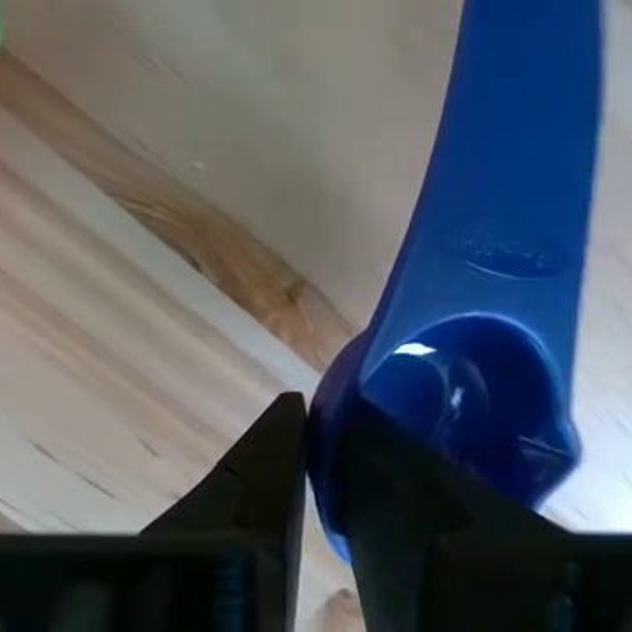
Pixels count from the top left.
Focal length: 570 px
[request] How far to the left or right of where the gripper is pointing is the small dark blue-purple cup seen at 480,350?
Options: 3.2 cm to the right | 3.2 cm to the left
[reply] 3.2 cm to the right
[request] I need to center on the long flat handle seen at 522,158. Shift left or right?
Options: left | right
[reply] right
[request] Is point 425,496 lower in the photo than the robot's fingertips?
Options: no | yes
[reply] yes
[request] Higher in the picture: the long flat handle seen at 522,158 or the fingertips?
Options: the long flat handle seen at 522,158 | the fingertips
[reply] the long flat handle seen at 522,158
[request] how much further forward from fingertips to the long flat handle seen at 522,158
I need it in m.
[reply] 0.022 m
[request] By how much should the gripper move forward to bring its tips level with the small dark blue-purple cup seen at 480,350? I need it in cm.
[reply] 1.1 cm
